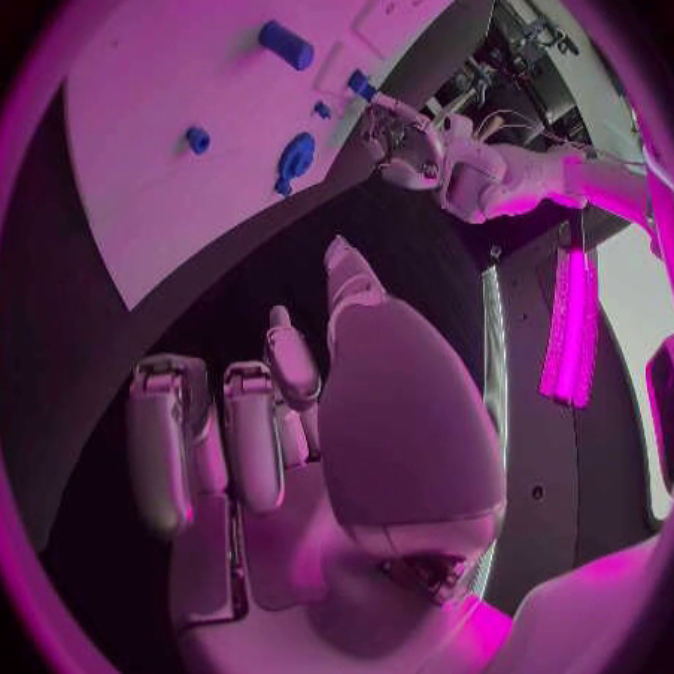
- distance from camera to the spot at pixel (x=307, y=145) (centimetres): 21.6
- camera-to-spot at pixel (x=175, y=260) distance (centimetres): 17.4
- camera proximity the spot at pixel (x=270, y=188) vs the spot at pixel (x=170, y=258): spot at pixel (x=170, y=258)
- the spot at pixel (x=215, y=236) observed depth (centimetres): 21.8
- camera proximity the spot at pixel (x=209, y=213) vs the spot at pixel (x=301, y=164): spot at pixel (x=209, y=213)
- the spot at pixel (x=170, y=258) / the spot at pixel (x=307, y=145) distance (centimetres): 19.8
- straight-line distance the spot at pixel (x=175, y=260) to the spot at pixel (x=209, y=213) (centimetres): 5.6
